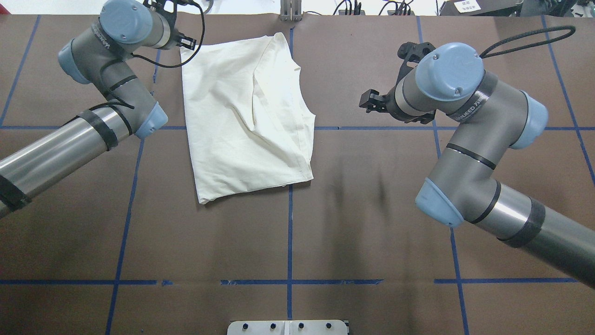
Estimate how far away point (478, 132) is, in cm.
46.3
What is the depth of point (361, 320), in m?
0.730
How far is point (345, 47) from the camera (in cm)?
99.5
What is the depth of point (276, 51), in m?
0.977
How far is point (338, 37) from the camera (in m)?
1.017
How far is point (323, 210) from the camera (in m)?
0.817
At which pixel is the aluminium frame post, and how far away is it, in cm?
(290, 10), 99.0 cm
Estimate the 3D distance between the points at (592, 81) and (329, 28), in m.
0.802
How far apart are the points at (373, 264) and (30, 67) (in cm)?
111.5
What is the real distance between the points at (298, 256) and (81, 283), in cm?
50.5
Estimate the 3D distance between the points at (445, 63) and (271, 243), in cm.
54.8
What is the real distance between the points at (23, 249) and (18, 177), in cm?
38.3
